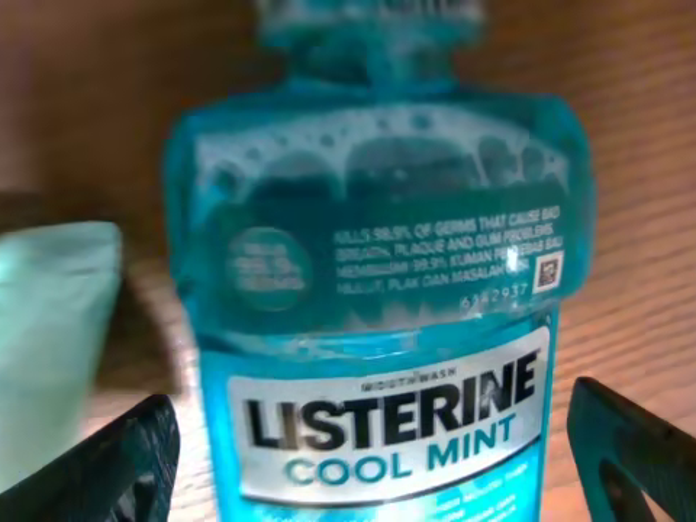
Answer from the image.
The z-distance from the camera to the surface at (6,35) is 8.0 centimetres.
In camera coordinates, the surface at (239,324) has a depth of 6.9 centimetres.
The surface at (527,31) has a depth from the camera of 9.4 centimetres.
